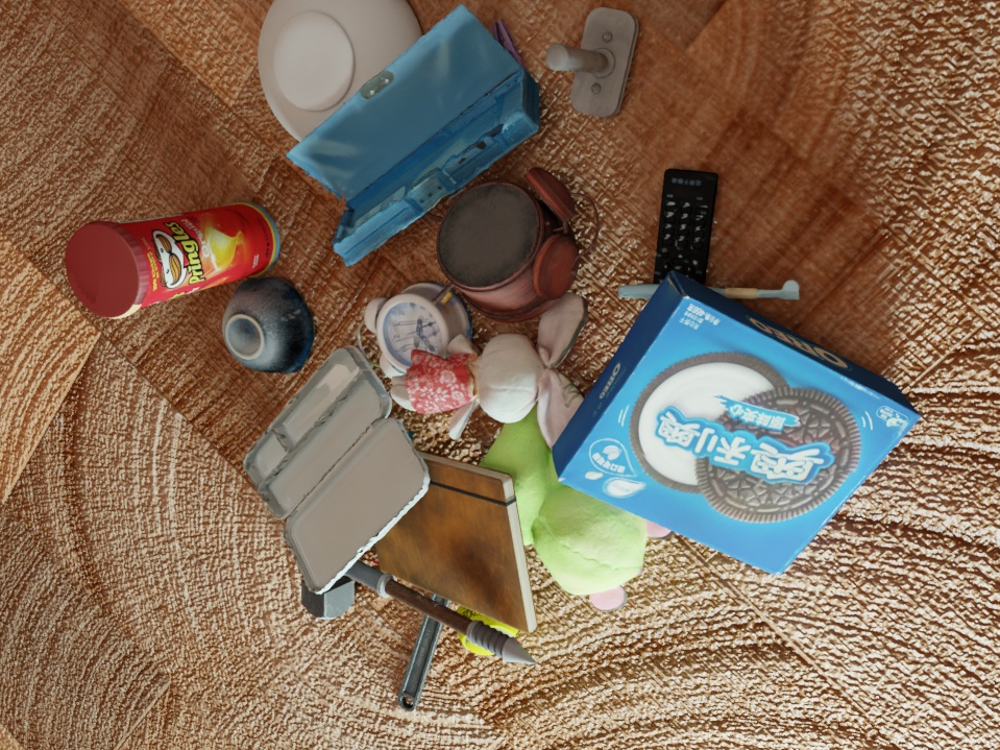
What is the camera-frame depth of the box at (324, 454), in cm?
98.9
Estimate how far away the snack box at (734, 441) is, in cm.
80.5
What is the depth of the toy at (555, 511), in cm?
91.5
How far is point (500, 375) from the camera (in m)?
0.839
